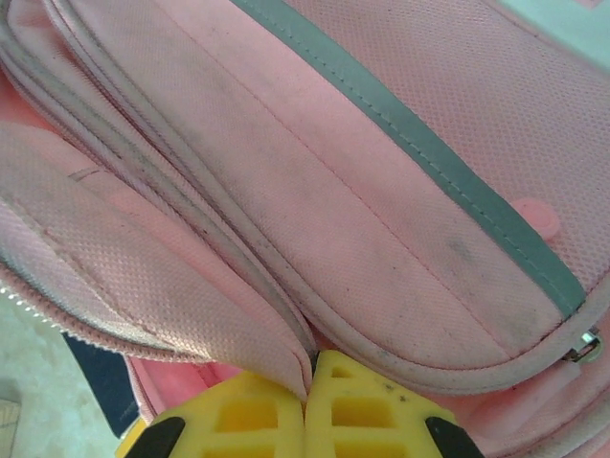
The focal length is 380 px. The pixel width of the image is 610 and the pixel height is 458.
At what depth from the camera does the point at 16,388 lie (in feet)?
1.193

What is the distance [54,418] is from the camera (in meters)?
0.337

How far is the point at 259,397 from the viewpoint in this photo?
0.233ft

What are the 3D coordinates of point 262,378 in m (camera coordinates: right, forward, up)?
(-0.008, 0.075, -0.030)

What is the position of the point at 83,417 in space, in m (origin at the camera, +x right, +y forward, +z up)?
(-0.194, 0.324, -0.165)

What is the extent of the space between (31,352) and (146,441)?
1.331 ft

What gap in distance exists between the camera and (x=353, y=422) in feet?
0.230

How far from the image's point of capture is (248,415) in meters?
0.070

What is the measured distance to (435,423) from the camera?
0.060m

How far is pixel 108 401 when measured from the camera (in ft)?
0.977

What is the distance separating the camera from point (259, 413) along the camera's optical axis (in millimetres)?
70

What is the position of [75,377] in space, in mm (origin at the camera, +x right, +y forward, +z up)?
(-209, 337, -134)

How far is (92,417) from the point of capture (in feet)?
1.050
